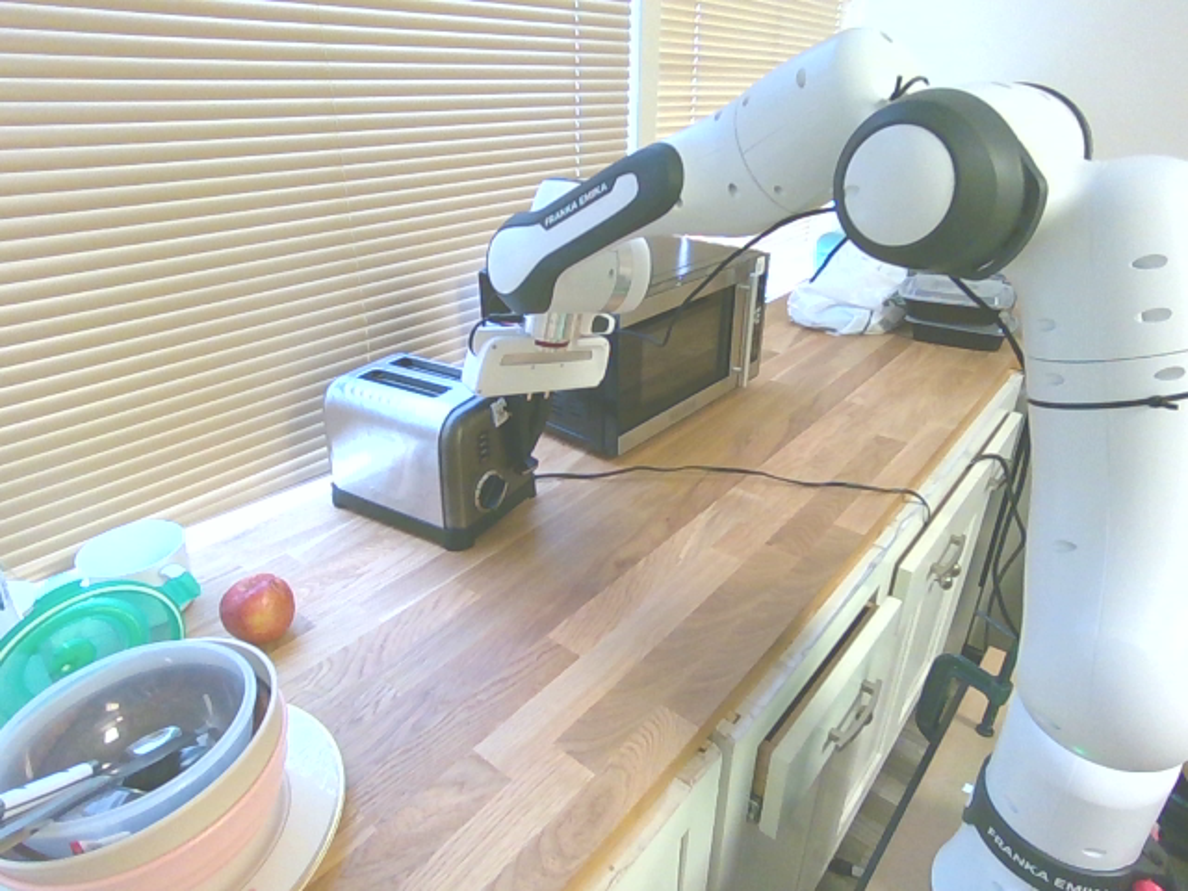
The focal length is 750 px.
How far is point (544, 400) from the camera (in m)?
0.954
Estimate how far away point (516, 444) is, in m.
0.978
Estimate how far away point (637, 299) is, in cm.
80.4
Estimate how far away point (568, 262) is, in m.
0.687
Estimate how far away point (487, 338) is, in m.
0.857
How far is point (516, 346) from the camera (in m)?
0.879
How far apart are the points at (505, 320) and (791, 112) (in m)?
0.423
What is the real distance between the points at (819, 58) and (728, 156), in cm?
9.1
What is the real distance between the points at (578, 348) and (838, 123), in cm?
47.1
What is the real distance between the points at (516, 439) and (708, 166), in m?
0.476
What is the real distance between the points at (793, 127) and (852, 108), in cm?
4.2
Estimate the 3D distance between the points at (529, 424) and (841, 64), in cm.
56.2
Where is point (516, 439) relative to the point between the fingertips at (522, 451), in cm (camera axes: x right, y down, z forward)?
-0.6, -1.7, -1.3
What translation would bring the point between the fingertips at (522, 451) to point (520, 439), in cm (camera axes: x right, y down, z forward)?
0.0, -1.7, -2.1
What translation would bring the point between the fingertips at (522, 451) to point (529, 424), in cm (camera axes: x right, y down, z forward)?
1.2, -3.6, -3.0
